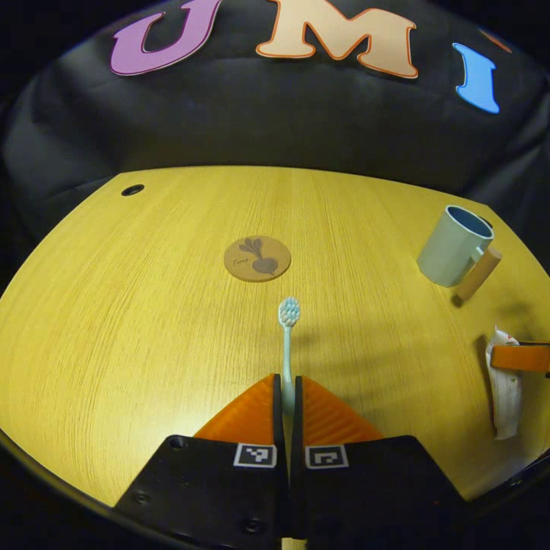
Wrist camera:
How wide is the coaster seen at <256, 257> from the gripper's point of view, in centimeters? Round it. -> 8
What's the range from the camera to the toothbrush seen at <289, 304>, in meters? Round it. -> 0.17
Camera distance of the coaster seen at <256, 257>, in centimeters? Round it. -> 29
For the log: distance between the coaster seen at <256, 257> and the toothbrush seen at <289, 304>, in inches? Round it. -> 5
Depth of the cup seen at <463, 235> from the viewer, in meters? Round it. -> 0.22
